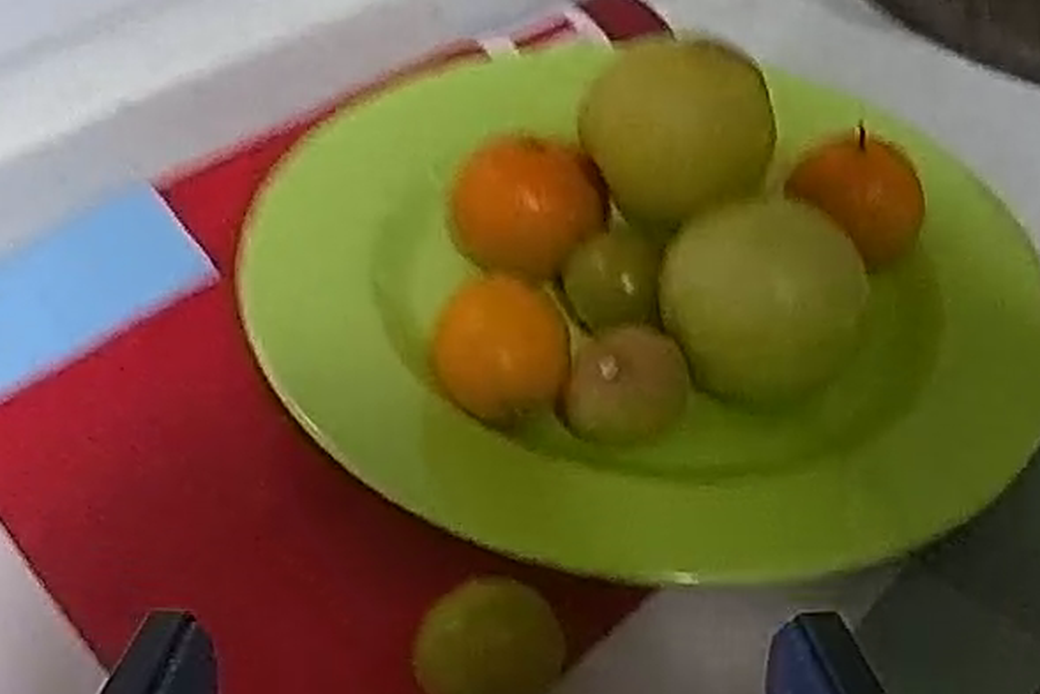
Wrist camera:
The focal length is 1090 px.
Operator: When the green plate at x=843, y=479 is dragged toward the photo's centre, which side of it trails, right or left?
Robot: right
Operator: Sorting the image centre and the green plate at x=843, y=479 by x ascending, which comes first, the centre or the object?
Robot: the centre
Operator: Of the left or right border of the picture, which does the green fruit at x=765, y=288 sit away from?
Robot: left
